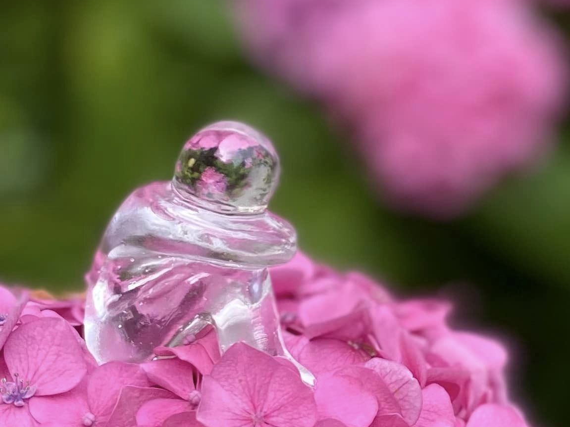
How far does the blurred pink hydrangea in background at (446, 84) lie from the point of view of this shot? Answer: That's 708 mm.
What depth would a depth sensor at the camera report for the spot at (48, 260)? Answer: It's roughly 839 mm from the lens.
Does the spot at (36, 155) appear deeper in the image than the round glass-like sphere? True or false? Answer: True
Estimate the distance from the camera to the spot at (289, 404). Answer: About 360 mm from the camera.
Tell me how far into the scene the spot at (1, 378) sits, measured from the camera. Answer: 367 mm.
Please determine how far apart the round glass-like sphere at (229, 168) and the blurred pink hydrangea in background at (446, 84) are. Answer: 352 mm
